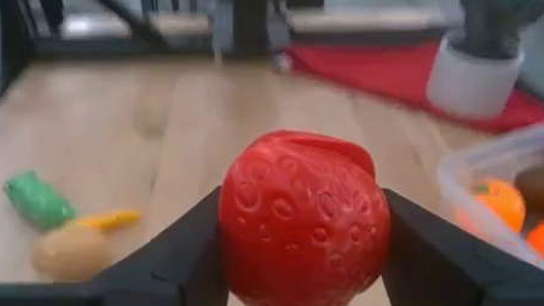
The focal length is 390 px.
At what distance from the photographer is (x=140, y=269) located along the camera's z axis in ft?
0.20

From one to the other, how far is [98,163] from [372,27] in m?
0.51

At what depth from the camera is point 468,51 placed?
0.49 metres

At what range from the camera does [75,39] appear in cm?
63.8

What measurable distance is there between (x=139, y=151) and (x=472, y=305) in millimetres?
424

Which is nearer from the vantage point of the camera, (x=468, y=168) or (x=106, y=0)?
(x=468, y=168)

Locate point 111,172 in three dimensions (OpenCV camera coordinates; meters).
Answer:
(-0.171, 0.021, 0.416)

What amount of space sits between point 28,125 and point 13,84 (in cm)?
12.8

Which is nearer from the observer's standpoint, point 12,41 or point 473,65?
point 473,65

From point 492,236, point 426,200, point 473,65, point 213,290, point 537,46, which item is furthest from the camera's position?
point 537,46

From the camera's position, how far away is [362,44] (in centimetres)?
64.6

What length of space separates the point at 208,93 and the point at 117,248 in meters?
0.27

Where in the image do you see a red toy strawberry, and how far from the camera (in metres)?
(301, 226), 0.081 metres

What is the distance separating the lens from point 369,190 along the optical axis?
8.7 cm

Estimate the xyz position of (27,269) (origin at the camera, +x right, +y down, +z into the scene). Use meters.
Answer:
(-0.204, 0.097, 0.322)

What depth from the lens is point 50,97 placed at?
53.4cm

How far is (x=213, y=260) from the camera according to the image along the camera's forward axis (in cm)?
7.6

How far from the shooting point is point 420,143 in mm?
465
